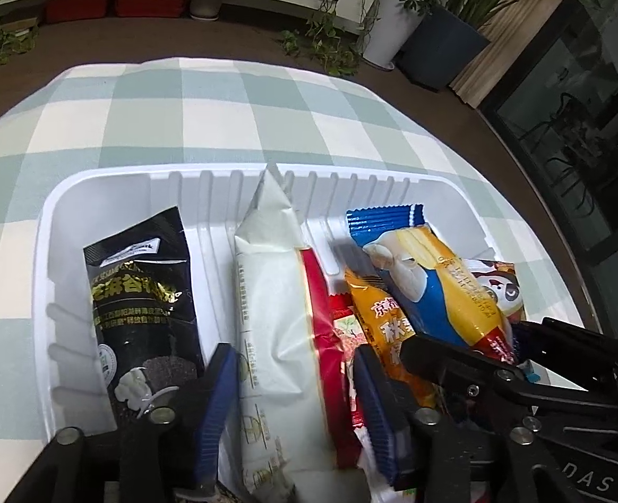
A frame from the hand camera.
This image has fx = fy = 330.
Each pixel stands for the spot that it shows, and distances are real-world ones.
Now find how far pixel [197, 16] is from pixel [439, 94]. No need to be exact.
156 cm.
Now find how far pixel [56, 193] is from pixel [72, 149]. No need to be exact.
7 cm.
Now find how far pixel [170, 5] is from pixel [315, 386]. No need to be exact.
175 cm.
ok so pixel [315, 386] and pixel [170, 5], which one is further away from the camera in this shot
Pixel [170, 5].
